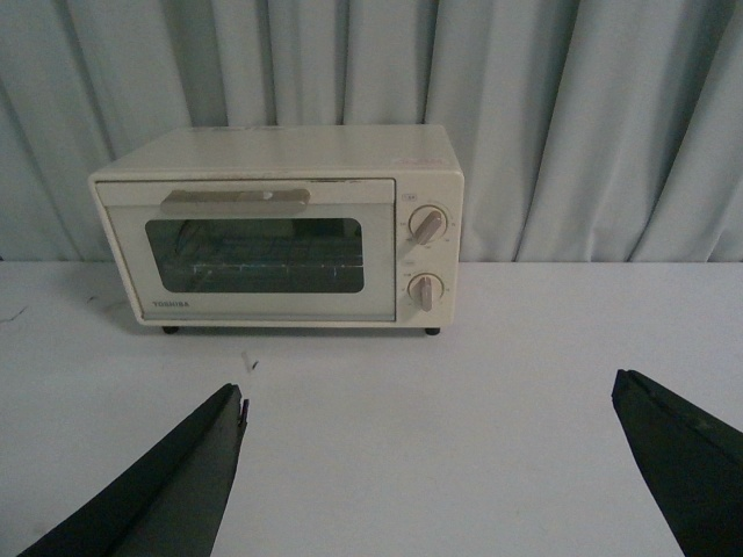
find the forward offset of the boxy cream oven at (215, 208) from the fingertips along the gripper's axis 11.4 in
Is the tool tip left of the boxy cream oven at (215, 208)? No
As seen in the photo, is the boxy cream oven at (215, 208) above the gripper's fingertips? Yes
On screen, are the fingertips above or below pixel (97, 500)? Above
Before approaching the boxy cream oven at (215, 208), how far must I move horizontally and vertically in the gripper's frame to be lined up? Left by 5.5 in and down by 2.7 in
